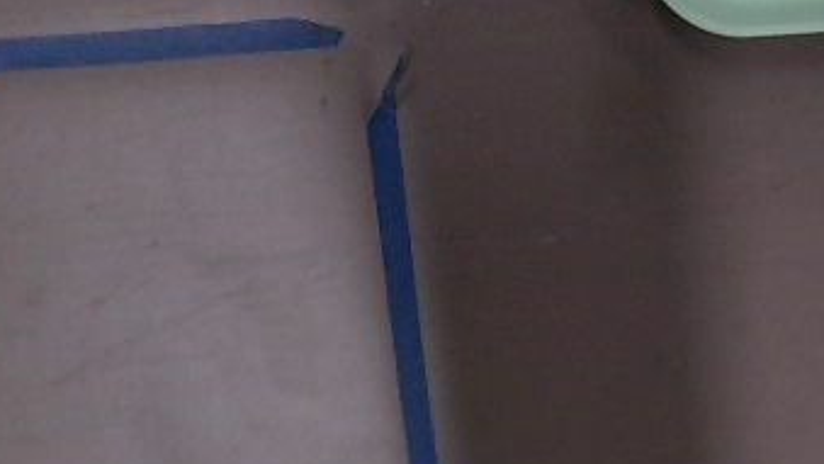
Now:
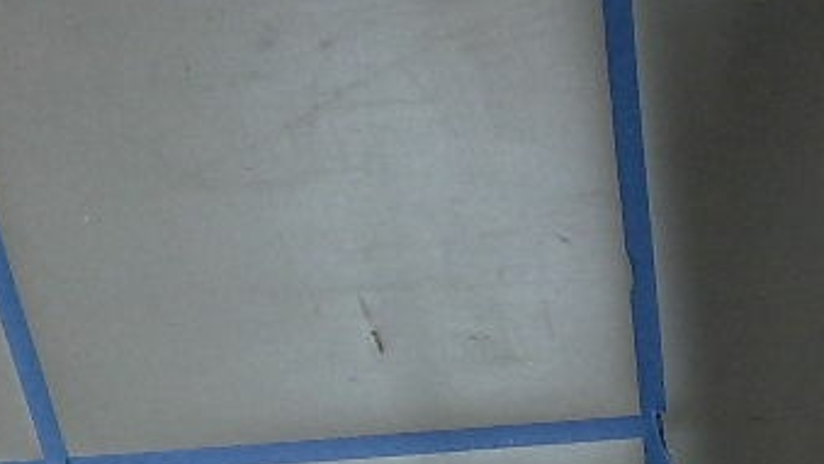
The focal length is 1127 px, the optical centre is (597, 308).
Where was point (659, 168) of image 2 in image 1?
[444, 419]
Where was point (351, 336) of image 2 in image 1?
out of view
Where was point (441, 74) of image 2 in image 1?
[219, 332]
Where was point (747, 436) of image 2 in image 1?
out of view
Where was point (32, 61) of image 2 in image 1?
out of view
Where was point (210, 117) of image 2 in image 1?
out of view
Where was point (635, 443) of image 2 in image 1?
out of view
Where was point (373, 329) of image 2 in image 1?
out of view
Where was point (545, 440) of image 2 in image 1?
out of view
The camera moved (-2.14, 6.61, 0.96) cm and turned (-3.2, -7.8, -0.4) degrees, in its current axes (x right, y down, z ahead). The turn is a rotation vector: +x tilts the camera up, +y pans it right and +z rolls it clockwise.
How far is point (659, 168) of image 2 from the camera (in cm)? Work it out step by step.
Match in image 1: (444, 419)
Lens distortion: small
With the camera's turn undone = (444, 419) rotated by (3.2, 7.8, 0.4) degrees = (598, 354)
Disparity in y = 354 - 168 = 186 px
Pixels from centre = 354 - 308 = 46 px
Depth = (focal length * move down - pixels from centre * move ahead) / disparity = (1127 * 6.61 - 46 * 0.96) / 186 = (7449.47 - 44.16) / 186 = 7405.31 / 186 = 39.8 cm
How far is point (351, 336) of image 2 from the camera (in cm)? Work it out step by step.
Match in image 1: out of view, so can't triangulate
Depth: about 42.6 cm
